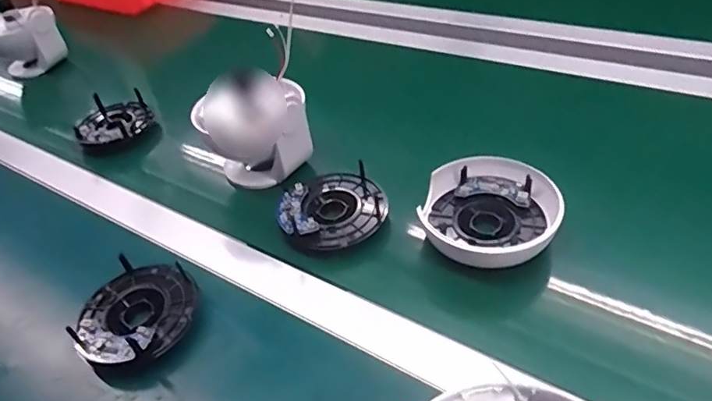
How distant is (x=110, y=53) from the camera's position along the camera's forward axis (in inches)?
35.87

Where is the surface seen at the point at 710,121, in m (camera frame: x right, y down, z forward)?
(0.665, -0.149, 1.038)

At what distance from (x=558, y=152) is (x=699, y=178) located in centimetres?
26.5

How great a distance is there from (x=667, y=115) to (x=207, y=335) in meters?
0.99

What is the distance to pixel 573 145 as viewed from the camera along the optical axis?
44.16 inches

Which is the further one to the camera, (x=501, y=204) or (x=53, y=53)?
(x=53, y=53)

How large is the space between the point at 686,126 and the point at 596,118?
16.0cm

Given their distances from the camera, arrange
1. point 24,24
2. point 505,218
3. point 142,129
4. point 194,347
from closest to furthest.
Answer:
point 194,347, point 505,218, point 142,129, point 24,24

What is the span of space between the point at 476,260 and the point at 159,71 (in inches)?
28.73

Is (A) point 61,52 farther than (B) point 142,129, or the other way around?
(A) point 61,52

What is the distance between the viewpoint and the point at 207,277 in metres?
0.47

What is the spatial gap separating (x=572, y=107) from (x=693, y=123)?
21.7 centimetres

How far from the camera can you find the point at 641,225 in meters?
1.14

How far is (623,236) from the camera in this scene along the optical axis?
1149 millimetres

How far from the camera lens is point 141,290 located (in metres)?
0.46

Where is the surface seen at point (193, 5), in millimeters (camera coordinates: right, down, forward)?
(-308, -367, 1002)

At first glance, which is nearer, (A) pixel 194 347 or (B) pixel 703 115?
(A) pixel 194 347

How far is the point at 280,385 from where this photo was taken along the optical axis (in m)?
0.40

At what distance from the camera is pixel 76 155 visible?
67.3 cm

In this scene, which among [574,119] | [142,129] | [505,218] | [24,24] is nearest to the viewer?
[505,218]

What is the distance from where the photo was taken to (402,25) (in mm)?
840

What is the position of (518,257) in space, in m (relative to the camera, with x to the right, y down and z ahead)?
(0.131, 0.046, 0.436)

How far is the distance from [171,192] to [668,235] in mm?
989
